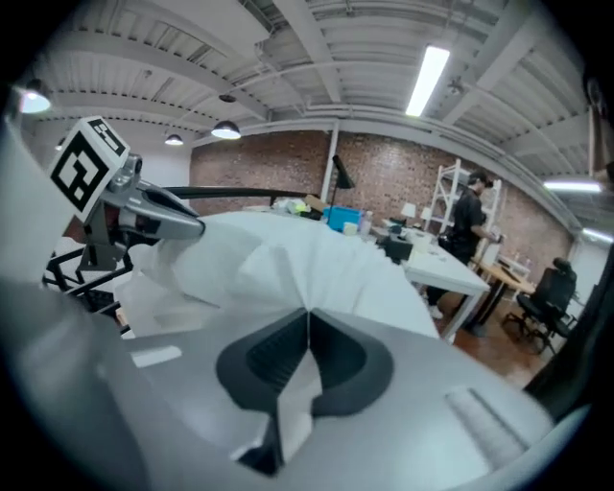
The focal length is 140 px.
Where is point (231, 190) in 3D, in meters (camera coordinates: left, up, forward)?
(0.606, 0.384, 1.036)

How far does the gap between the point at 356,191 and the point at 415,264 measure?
92.58 inches

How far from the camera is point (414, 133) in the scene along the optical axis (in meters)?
1.986

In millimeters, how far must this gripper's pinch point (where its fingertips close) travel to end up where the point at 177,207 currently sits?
215

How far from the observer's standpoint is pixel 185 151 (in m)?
4.041

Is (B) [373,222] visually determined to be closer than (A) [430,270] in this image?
No

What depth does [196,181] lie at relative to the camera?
4564 mm

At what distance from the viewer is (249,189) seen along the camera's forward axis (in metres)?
1.225

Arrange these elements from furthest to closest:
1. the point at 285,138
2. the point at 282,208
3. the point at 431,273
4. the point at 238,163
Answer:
the point at 238,163, the point at 285,138, the point at 282,208, the point at 431,273

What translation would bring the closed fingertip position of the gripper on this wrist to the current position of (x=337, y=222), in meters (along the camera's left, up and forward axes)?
(-0.236, 0.186, 1.016)

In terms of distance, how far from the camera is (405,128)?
202.4 centimetres

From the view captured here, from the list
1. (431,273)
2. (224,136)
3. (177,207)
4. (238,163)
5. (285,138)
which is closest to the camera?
(177,207)

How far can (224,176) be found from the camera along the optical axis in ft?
12.933

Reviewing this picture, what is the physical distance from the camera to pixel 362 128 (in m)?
2.330

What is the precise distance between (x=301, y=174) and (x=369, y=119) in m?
1.821

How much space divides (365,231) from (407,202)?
6.699 feet

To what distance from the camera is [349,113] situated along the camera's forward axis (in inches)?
80.51

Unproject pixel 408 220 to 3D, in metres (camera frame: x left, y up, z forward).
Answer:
(-1.929, 0.360, 2.456)

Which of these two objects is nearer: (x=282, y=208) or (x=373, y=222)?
(x=282, y=208)

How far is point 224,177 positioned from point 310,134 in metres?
2.903

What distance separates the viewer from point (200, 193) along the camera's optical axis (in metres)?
0.808

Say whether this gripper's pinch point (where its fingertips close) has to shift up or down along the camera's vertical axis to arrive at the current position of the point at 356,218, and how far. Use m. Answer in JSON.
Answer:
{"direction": "up", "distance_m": 0.211}

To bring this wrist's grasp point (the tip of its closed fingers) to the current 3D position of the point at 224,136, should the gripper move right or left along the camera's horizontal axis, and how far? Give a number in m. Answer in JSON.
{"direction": "left", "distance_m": 1.570}

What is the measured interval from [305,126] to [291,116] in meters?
0.587

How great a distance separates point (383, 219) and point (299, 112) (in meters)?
2.676

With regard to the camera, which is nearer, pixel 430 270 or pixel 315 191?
pixel 430 270

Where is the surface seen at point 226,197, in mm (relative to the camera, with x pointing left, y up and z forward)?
(640, 329, 1028)
